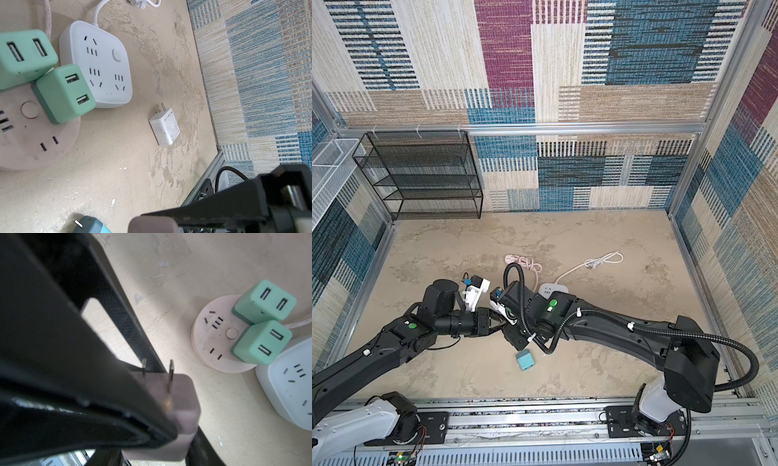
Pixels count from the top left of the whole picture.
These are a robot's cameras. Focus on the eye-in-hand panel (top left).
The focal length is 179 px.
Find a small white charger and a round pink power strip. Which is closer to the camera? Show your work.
Small white charger: pixel (165, 126), depth ≈ 34.4 cm
Round pink power strip: pixel (12, 133), depth ≈ 15.0 cm
Comparison: 15.0 < 34.4
Closer to the camera: round pink power strip
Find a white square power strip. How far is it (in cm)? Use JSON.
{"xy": [97, 64], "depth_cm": 23.2}
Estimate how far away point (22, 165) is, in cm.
15.3
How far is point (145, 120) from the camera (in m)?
0.345
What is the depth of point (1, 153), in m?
0.143
